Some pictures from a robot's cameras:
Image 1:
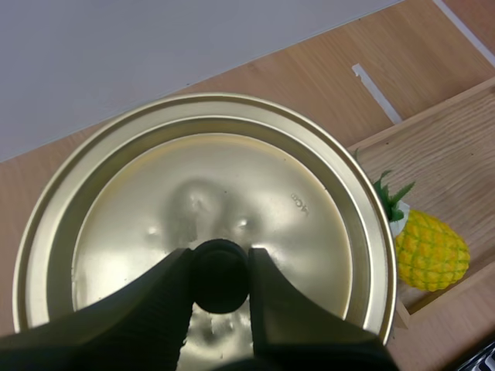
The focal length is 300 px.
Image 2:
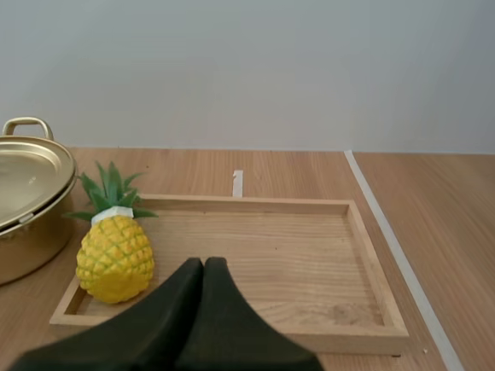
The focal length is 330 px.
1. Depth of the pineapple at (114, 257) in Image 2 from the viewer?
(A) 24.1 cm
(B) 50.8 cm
A
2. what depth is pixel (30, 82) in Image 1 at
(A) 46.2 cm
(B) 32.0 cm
B
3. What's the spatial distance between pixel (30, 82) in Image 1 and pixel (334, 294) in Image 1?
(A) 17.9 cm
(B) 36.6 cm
B
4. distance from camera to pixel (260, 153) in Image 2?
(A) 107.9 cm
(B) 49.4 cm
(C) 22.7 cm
B
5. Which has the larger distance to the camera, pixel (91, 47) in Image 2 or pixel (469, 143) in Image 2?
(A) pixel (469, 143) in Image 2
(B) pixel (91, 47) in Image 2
A
